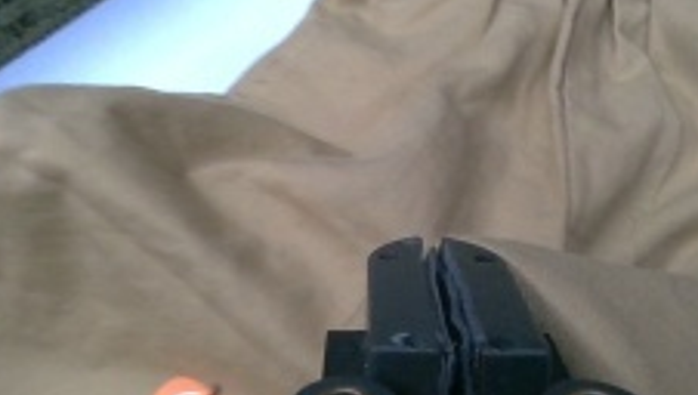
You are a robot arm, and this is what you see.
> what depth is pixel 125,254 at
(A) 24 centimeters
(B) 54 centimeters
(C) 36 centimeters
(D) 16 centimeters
(D) 16 centimeters
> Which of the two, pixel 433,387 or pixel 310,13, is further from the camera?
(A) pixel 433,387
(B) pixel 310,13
(B) pixel 310,13
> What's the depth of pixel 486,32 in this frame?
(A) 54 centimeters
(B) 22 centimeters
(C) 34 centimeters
(B) 22 centimeters
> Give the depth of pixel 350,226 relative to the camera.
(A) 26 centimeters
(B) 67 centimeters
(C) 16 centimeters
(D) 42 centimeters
(C) 16 centimeters
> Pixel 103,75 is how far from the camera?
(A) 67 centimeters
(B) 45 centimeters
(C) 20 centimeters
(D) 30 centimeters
(D) 30 centimeters
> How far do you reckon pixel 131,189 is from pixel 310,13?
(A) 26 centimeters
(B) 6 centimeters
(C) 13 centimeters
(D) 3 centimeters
(C) 13 centimeters
